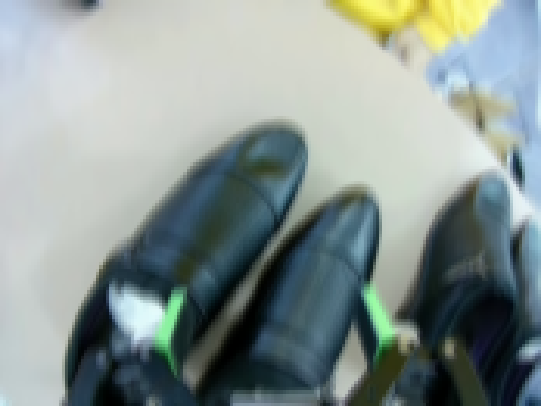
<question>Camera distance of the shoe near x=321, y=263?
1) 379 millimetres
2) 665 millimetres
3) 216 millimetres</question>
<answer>3</answer>
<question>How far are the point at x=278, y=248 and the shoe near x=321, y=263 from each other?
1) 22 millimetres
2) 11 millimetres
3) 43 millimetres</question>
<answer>3</answer>
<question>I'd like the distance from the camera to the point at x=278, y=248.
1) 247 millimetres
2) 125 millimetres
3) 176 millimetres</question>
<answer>1</answer>
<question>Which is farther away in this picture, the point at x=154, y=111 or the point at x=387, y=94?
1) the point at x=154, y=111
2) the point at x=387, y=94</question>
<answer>2</answer>
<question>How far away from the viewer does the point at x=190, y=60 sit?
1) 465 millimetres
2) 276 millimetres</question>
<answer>2</answer>
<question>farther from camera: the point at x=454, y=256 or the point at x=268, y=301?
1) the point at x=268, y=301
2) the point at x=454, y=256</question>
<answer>2</answer>
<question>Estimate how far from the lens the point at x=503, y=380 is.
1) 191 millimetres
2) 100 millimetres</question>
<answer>1</answer>
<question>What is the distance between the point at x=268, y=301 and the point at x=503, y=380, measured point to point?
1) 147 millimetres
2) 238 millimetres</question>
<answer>2</answer>
